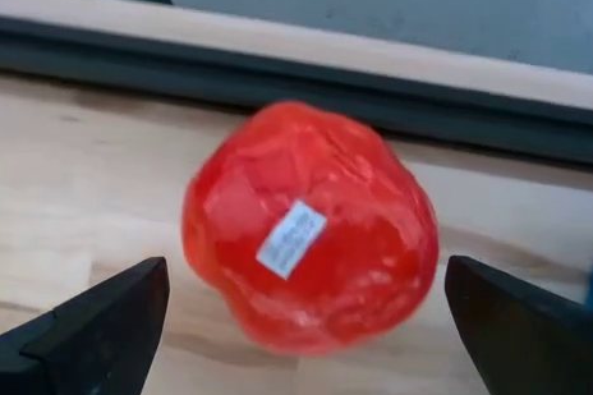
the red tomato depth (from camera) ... 11 cm
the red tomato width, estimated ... 6 cm
